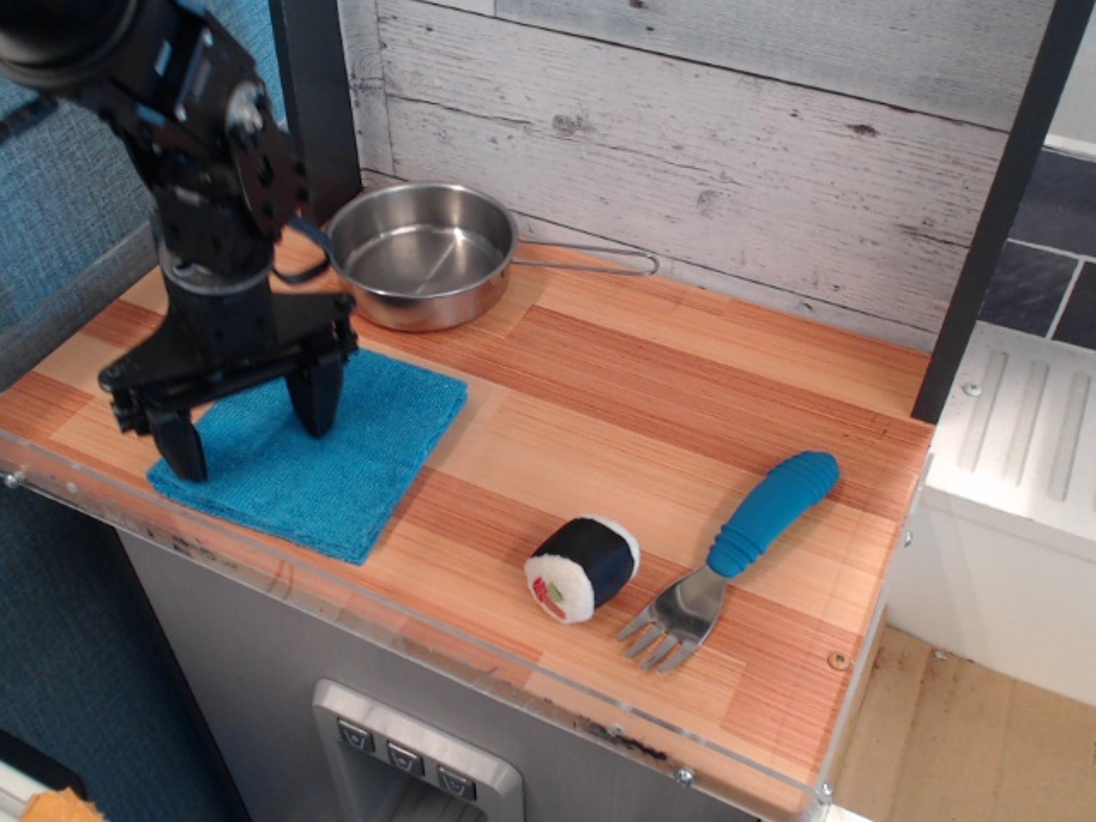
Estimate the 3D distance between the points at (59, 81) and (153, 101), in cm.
2.6
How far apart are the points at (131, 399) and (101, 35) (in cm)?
18.7
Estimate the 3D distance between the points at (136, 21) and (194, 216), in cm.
8.7
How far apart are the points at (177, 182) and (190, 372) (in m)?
0.081
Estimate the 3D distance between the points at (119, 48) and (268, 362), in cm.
17.5
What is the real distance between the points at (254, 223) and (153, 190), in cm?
3.5
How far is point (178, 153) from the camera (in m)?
0.353
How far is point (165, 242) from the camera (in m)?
0.366
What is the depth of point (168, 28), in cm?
28.6
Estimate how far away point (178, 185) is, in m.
0.343
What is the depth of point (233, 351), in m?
0.398
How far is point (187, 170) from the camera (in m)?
0.348
